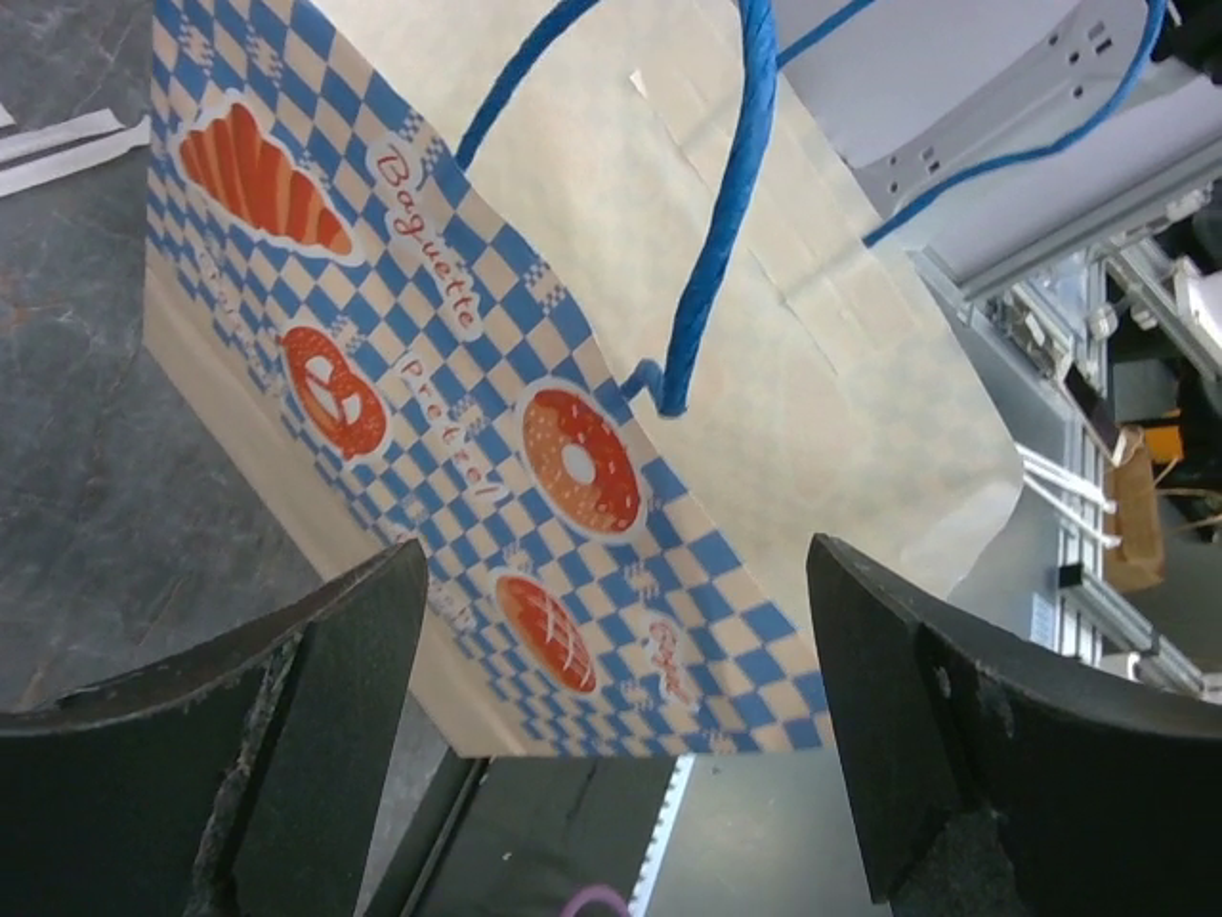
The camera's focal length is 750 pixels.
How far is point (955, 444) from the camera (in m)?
0.30
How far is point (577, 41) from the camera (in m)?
0.30
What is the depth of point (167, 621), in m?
0.35
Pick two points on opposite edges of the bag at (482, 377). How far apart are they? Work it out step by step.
Real size ≈ 37.6 cm
Edges: (170, 377), (972, 377)
Apparent size = 972 - 170 = 802 px
